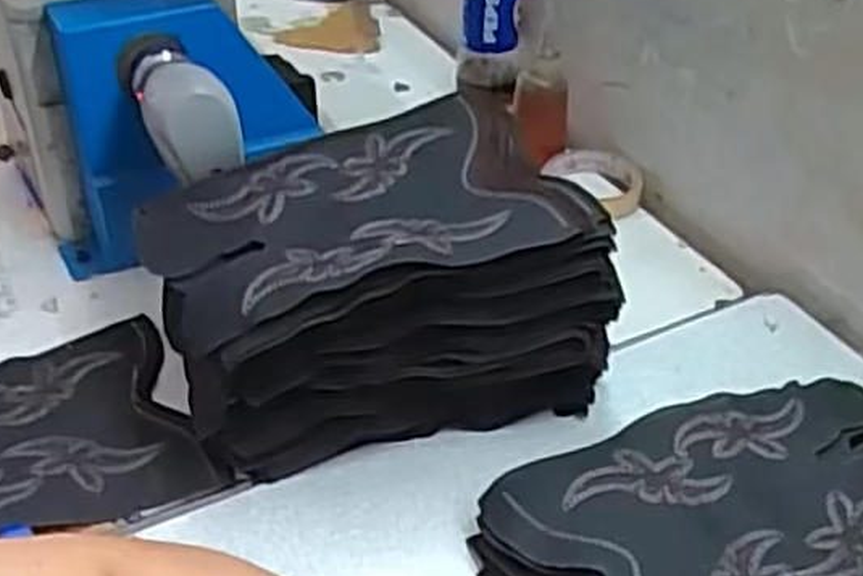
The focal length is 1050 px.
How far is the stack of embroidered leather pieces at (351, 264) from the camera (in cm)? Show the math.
Opposite edges: (172, 350), (610, 219)
Real span ≈ 29.5 cm
Apparent span = √((610 - 172)² + (350 - 219)²) = 457 px
Distance = focal length × real span / apparent span = 1050 × 29.5 / 457 = 67.8 cm
